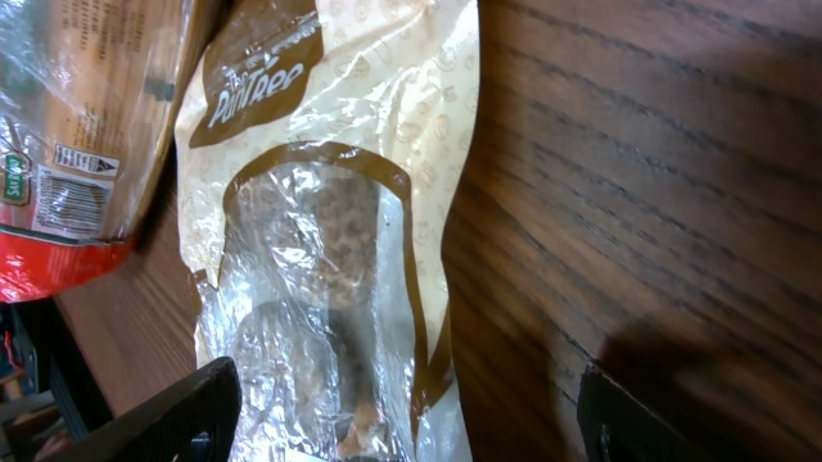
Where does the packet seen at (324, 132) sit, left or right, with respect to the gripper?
Left.

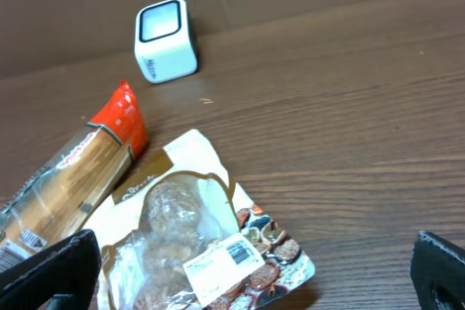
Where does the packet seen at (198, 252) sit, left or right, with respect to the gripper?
Left.

